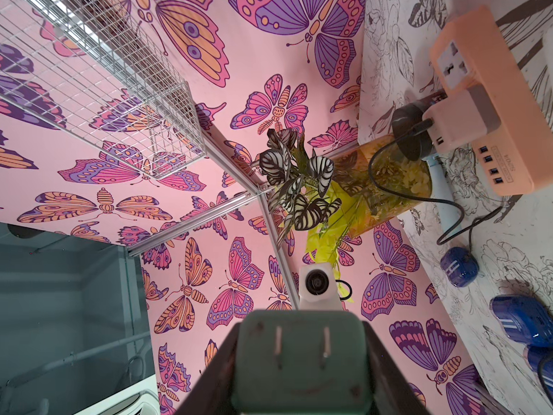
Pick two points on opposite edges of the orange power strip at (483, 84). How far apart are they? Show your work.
Real size: about 15.3 cm
Endpoints: (450, 21), (537, 189)
Size in pixels = sqrt((537 - 450)^2 + (189 - 21)^2) = 189 px
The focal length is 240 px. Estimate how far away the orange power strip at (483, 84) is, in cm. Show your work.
Distance = focal length * real size / size in pixels = 240 * 15.3 / 189 = 19.4 cm
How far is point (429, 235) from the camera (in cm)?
54.2
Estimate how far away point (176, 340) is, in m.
0.855
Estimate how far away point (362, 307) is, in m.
0.759
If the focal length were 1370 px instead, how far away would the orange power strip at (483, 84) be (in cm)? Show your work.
Distance = focal length * real size / size in pixels = 1370 * 15.3 / 189 = 110.9 cm
